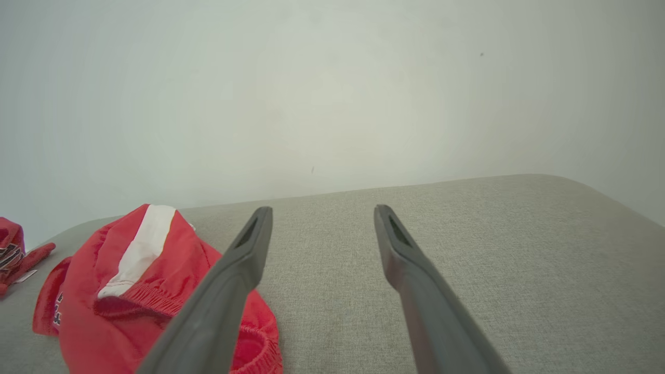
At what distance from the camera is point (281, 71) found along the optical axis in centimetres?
54.0

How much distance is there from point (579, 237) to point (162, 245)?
478mm

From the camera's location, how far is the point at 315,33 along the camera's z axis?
0.505m

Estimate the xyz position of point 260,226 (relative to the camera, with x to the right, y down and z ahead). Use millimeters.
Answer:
(-28, 7, 98)

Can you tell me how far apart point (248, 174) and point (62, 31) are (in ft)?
1.752

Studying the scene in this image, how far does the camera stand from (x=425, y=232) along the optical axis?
31.4cm

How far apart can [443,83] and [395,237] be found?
1.775 ft

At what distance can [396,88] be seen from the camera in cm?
53.2

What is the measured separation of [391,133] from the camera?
57.0 centimetres

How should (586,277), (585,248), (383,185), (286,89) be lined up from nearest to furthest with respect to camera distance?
(586,277) < (585,248) < (286,89) < (383,185)

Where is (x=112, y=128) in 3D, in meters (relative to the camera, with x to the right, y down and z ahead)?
(-0.564, -0.201, 0.632)

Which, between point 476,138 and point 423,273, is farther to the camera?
point 476,138

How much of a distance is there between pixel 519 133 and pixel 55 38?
108.3cm

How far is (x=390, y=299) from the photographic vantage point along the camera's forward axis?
23.6cm

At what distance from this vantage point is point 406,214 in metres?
0.359

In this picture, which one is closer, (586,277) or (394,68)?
(586,277)

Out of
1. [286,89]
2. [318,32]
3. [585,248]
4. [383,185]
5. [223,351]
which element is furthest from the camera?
[383,185]

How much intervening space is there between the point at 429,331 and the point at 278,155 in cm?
59.8

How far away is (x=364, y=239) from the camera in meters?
0.320

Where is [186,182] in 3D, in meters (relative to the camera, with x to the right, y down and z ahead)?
(-0.392, -0.066, 0.677)

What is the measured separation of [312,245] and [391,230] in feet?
0.772

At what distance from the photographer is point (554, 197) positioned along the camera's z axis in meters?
0.355

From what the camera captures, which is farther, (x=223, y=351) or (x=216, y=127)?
(x=216, y=127)
